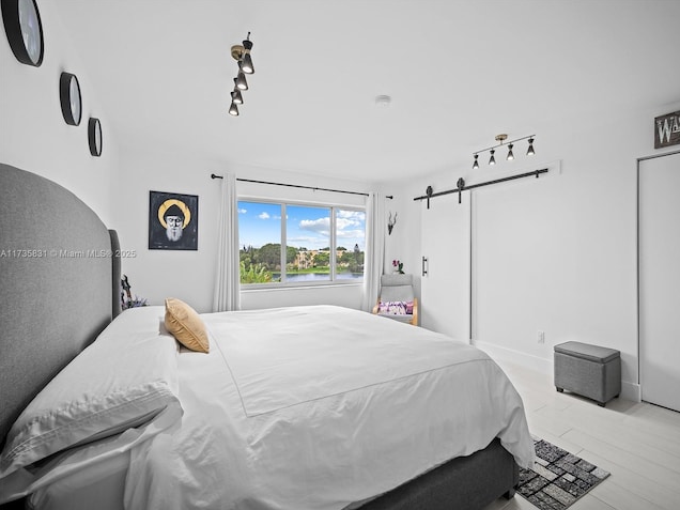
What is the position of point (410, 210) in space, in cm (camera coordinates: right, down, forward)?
(121, -77, 546)

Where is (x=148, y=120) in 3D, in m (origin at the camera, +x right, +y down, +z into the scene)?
(-1.79, -1.26, 2.96)

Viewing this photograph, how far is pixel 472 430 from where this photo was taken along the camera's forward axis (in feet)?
4.99

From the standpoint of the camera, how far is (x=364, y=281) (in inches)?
212

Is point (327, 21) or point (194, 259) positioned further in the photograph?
point (194, 259)

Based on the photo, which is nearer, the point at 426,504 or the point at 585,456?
the point at 426,504

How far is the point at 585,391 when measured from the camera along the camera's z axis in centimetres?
280

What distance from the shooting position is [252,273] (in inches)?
181

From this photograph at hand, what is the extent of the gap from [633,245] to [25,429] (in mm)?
4029

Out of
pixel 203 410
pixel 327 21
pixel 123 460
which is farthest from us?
pixel 327 21

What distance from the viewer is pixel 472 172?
433cm

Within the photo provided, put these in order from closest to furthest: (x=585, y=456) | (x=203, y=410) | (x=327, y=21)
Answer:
(x=203, y=410)
(x=327, y=21)
(x=585, y=456)

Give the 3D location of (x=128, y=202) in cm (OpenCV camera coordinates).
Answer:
(-242, -60, 364)

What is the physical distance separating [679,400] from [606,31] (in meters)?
2.87

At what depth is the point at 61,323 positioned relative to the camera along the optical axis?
1279 millimetres

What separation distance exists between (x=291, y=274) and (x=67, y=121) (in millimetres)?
3416

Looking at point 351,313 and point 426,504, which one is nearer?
point 426,504

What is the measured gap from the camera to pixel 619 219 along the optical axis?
9.61 feet

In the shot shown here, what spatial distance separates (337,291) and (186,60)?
3710mm

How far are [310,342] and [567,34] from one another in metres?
2.35

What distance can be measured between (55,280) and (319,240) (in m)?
4.08

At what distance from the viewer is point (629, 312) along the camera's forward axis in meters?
2.87

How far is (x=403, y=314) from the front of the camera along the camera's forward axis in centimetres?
480
